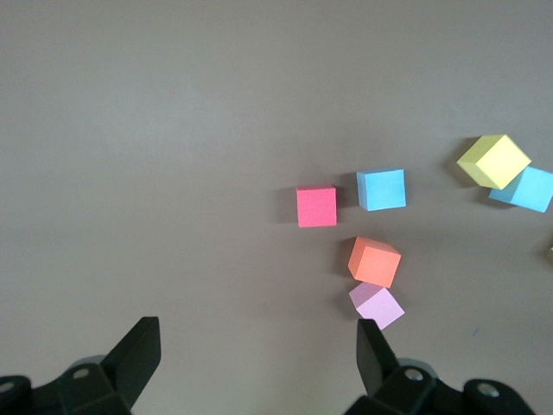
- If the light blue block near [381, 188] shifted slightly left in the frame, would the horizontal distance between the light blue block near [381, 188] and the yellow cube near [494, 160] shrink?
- No.
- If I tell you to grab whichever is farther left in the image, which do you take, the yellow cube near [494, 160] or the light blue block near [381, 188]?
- The light blue block.
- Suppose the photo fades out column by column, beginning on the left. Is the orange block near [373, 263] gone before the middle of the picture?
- No.
